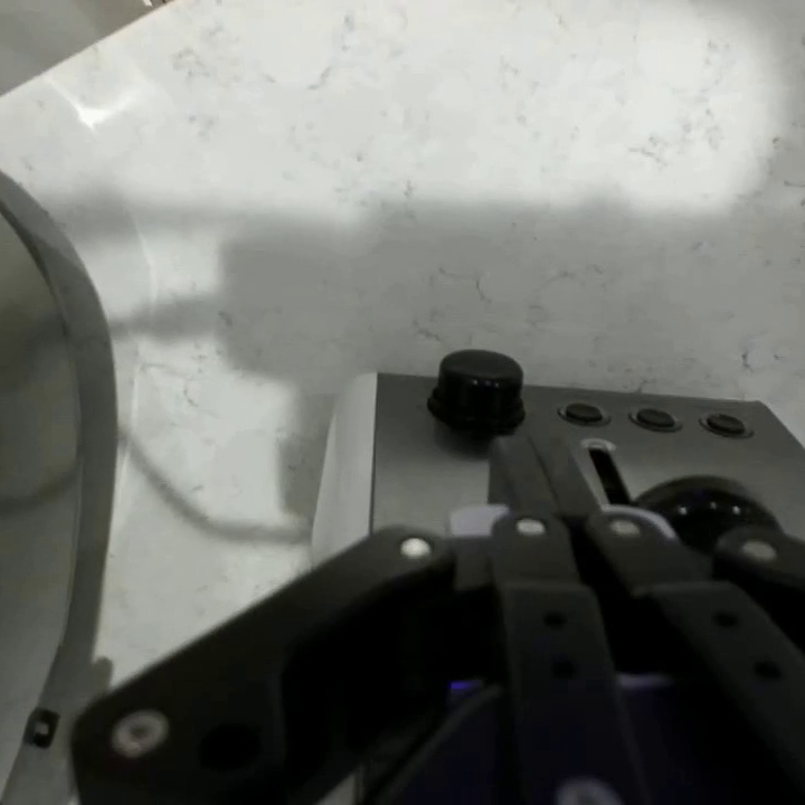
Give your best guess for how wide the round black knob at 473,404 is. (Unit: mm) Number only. 26
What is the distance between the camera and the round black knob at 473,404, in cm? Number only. 24.2
